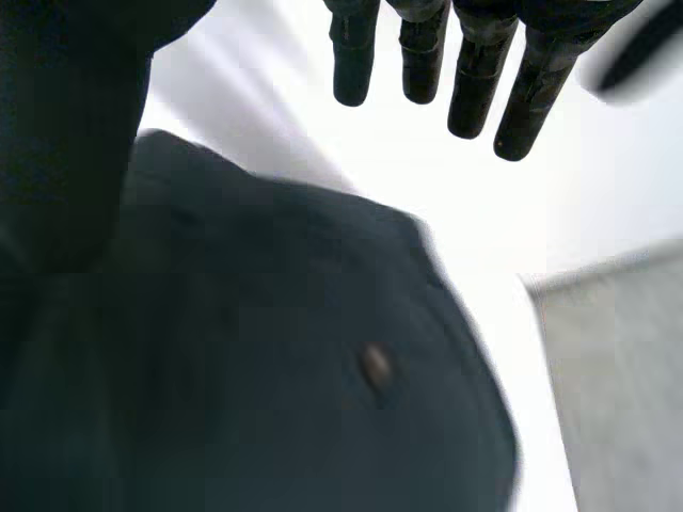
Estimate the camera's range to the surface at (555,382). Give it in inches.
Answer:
29.6
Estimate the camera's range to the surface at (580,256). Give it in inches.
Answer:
31.3
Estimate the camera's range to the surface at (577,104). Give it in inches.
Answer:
22.7
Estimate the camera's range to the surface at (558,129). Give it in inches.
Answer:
24.1
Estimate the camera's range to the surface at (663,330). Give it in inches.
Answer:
27.3
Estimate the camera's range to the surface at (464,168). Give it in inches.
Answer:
26.8
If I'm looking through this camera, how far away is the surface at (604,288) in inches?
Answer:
31.7
